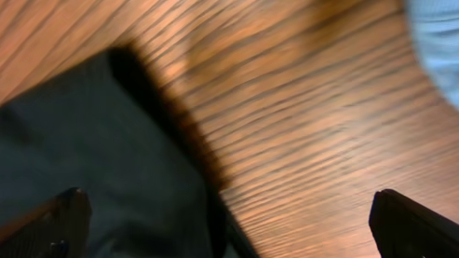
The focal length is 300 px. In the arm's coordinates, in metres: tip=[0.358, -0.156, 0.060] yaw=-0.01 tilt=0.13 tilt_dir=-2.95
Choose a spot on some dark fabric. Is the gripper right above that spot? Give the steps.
Dark fabric: pixel (72, 136)
Spot straight below the gripper: (247, 106)
Gap right in the picture: about -0.107 m
Gap up in the picture: about -0.031 m
Picture right, in the arm's axes = (cos(yaw), sin(yaw)) = (cos(-0.01), sin(-0.01)) = (1.000, -0.010)
Picture up, in the arm's axes = (-sin(yaw), cos(yaw)) = (0.010, 1.000)
Move = gap right * picture right + gap up * picture up = -0.107 * (1.000, -0.010) + (-0.031) * (0.010, 1.000) = (-0.107, -0.030) m
Goal = tip + move = (0.358, -0.156) + (-0.107, -0.030) = (0.251, -0.186) m
Length of the move = sqrt((-0.107)^2 + (-0.030)^2) = 0.111 m
Lined up (within 0.02 m)? 0.111 >= 0.02, so no
